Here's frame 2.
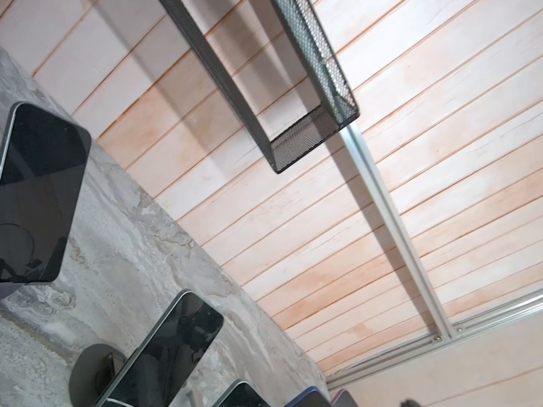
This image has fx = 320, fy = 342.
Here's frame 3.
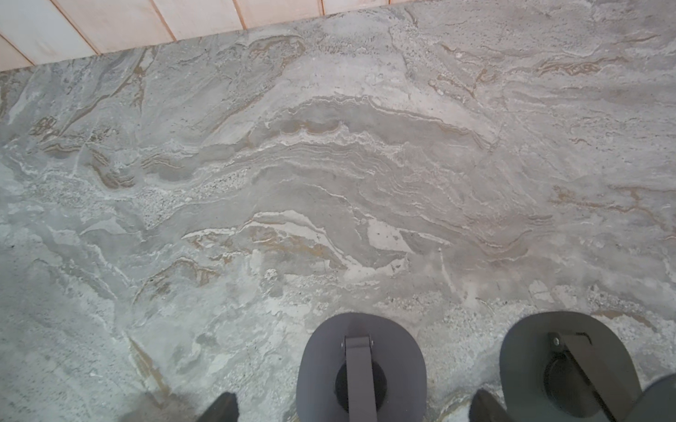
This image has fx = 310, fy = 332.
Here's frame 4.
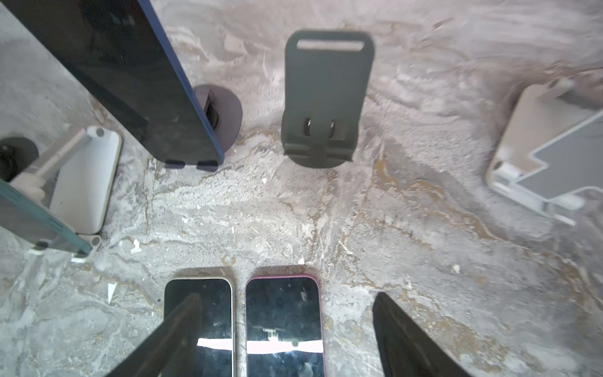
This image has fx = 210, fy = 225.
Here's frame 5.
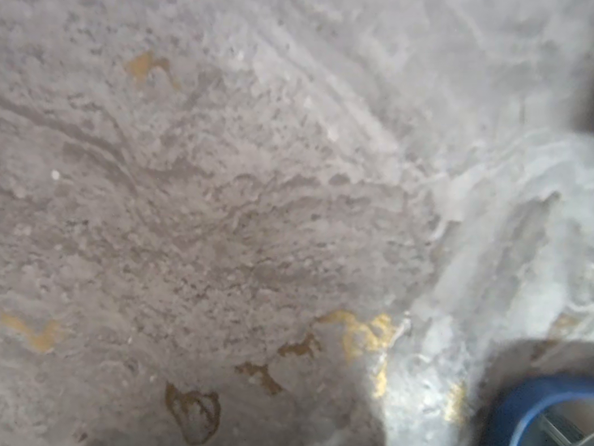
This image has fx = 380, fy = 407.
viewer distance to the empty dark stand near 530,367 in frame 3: 18.5 centimeters
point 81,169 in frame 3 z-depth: 27.8 centimeters
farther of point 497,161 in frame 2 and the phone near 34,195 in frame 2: Point 497,161 in frame 2
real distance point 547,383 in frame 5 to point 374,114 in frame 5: 6.9 centimeters
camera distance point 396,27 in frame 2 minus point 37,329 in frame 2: 24.3 centimeters
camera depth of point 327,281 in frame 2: 78.7 centimeters
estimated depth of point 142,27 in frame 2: 49.2 centimeters
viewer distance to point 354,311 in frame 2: 85.1 centimeters
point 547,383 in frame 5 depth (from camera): 9.5 centimeters
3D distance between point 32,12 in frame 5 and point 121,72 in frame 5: 2.1 centimeters
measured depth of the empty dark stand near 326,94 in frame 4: 15.2 centimeters
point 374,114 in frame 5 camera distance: 8.7 centimeters
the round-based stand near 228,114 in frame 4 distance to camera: 24.1 centimeters
